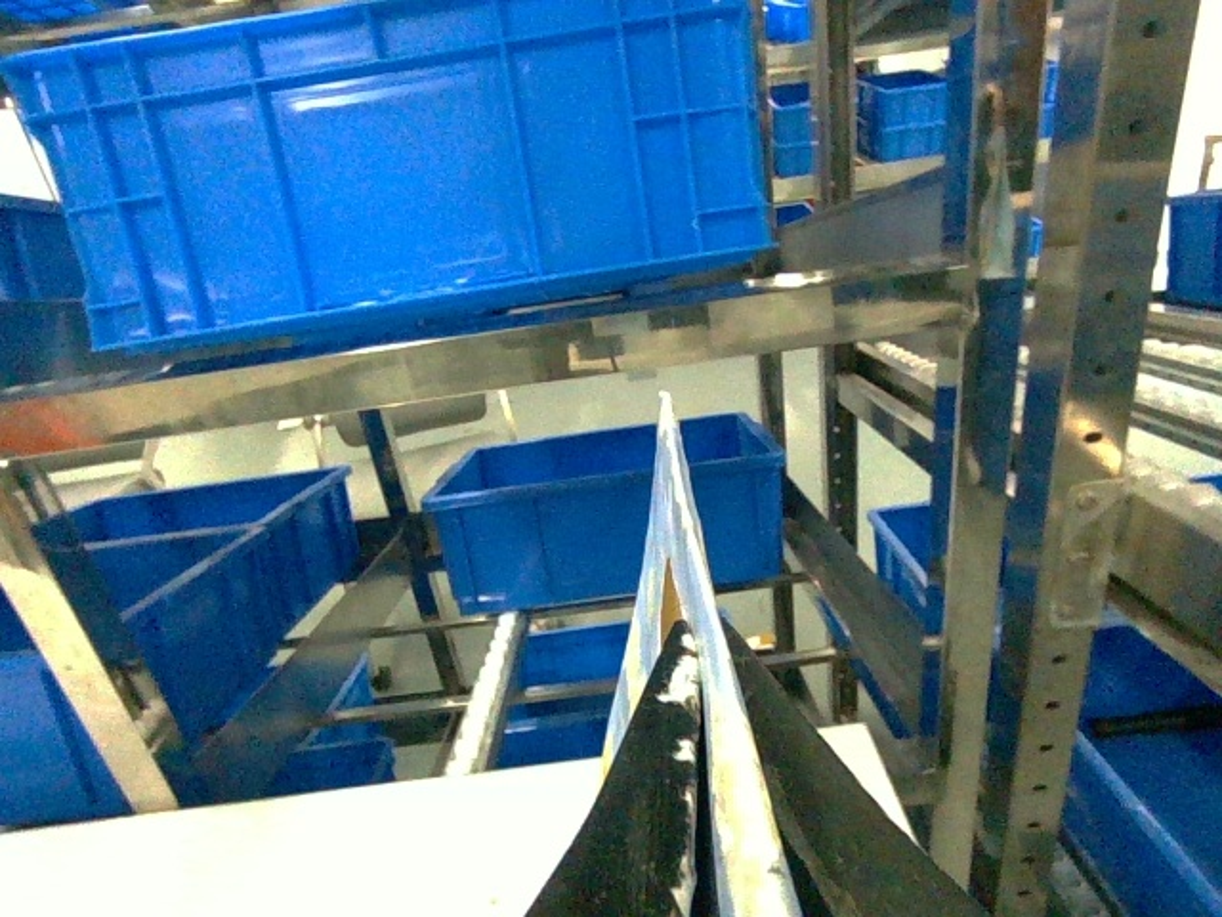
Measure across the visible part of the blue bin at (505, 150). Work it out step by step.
Physical span ≈ 38.5 cm
Edge pixels: (67, 213), (757, 114)
Span in the image = √((757 − 67)² + (213 − 114)²) = 697 px
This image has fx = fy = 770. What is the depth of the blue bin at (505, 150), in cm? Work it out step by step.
Distance from the camera = focal length × physical span ÷ span in the image = 770 × 38.5 ÷ 697 = 42.5 cm
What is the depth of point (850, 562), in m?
0.93
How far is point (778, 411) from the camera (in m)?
1.19
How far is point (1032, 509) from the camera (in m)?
0.57
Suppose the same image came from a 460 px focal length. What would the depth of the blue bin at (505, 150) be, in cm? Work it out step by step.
Distance from the camera = focal length × physical span ÷ span in the image = 460 × 38.5 ÷ 697 = 25.4 cm
